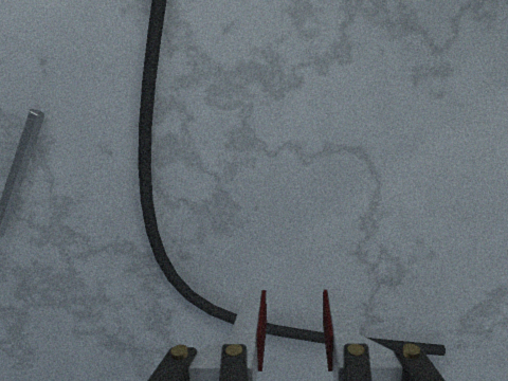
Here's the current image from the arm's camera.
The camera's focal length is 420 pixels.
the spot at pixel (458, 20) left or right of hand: right
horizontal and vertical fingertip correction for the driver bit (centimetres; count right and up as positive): [-15.3, 2.3]
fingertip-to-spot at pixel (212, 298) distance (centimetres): 12.7
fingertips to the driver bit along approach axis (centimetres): 9.1
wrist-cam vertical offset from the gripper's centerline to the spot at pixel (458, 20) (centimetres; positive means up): 10.2
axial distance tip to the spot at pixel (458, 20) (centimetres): 9.9
